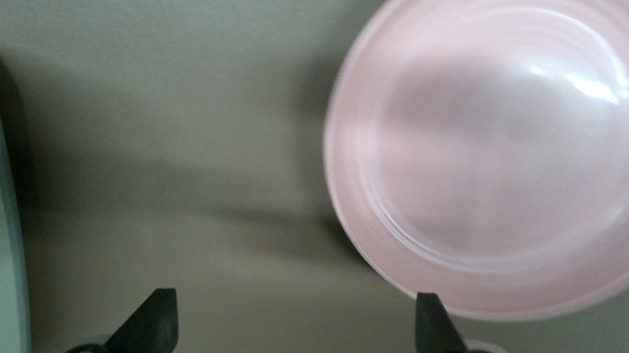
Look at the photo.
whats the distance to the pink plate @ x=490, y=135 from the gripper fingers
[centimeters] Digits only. 14.3
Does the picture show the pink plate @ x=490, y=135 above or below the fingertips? above
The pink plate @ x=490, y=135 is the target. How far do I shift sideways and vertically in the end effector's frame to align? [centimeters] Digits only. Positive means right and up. [10.4, 7.1]
